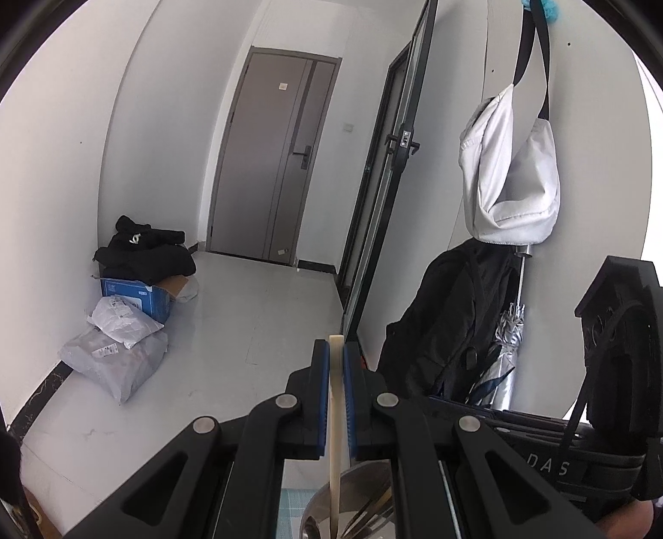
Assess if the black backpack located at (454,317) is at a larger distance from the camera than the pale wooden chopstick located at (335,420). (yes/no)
Yes
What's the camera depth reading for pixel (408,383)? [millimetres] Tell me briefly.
It's roughly 426 mm from the lens.
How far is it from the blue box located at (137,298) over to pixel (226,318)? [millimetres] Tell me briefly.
Estimated: 524 mm.
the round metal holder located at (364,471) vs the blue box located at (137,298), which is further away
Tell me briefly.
The blue box is farther.
